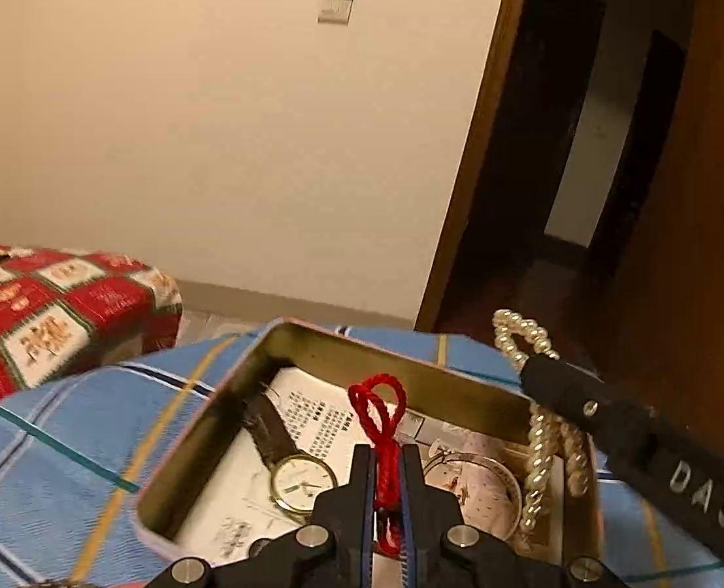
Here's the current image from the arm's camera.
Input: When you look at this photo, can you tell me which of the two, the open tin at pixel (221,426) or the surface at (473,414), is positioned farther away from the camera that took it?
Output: surface at (473,414)
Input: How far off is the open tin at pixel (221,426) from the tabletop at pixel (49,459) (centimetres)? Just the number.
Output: 11.0
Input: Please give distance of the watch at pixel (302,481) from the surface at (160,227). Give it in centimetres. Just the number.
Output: 132.0
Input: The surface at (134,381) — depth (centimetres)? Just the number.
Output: 22.7
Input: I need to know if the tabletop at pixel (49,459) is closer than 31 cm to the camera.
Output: Yes
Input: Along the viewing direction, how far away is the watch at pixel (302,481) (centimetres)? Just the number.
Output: 18.5
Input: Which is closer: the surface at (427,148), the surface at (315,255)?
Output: surface at (427,148)
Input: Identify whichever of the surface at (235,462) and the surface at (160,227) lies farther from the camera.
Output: surface at (160,227)
